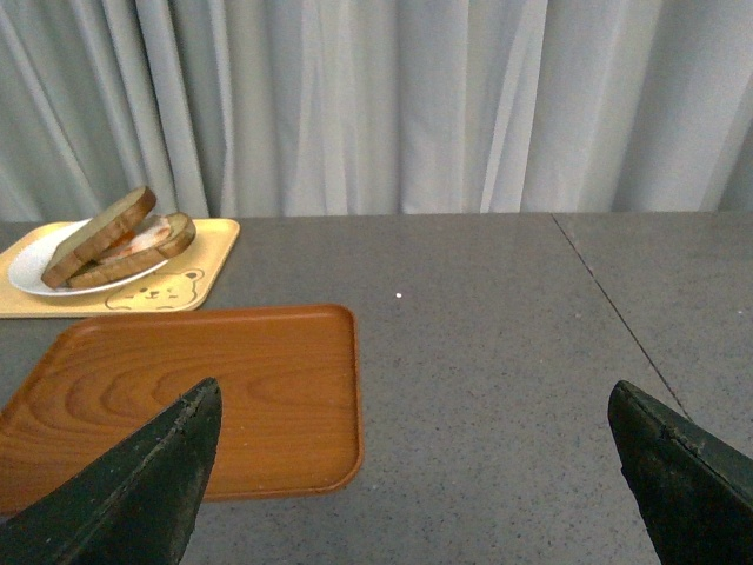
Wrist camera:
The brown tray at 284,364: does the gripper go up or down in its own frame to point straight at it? Down
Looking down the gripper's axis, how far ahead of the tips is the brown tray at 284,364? About 27.7 centimetres
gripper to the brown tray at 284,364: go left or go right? Left
